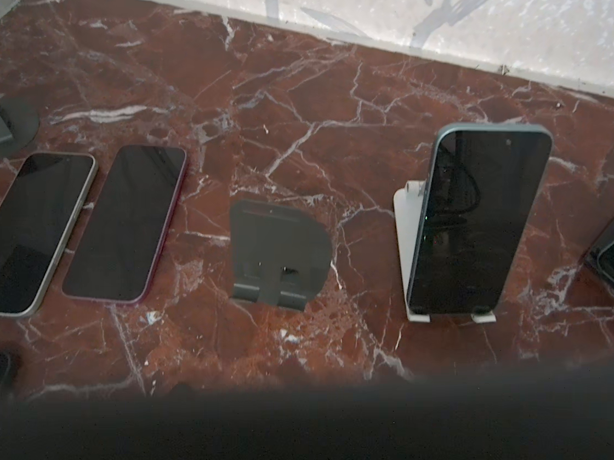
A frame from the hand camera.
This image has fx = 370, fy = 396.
**If you stretched a string from the black phone located at (x=119, y=249) straight to the white stand located at (x=408, y=199), how long would it be?
A. 388 millimetres B. 178 millimetres C. 263 millimetres**
C. 263 millimetres

**Estimate the actual length of the black phone located at (x=119, y=249).
A. 54 millimetres B. 88 millimetres C. 33 millimetres D. 143 millimetres**
D. 143 millimetres

